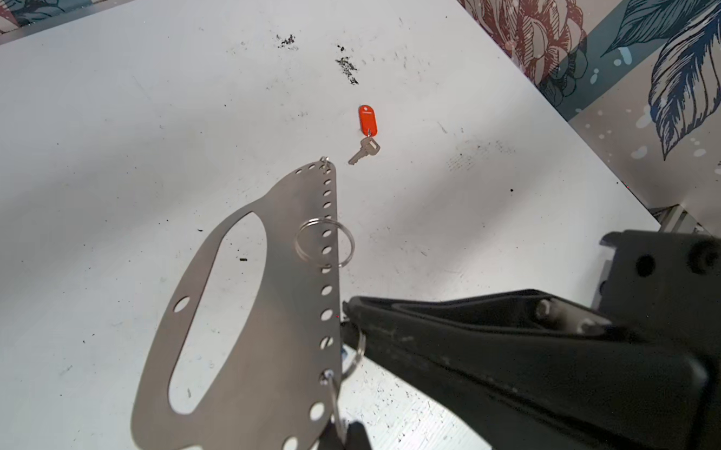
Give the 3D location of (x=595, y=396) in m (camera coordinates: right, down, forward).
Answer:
(0.053, 0.037, 0.086)

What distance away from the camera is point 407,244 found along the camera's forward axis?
0.465m

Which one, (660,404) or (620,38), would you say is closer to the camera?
(660,404)

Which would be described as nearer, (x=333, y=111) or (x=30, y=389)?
(x=30, y=389)

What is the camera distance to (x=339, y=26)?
561mm

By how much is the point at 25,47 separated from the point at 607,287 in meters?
0.579

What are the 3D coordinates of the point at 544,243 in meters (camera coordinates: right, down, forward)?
(0.260, 0.025, 0.536)

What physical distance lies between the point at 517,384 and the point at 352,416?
0.325m

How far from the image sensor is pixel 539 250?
0.529 meters

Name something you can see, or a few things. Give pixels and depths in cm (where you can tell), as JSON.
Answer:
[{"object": "table", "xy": [20, 250], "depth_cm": 33.0}, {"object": "keyring", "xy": [361, 351]}]

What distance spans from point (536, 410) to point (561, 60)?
72.2 centimetres

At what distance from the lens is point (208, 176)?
415mm

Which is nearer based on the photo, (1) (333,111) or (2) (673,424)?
(2) (673,424)

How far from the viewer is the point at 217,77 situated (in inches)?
18.27

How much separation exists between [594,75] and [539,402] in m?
0.710

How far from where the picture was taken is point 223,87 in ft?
1.513

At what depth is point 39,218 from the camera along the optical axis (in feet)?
1.133

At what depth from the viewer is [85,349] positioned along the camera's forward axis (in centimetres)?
32.1
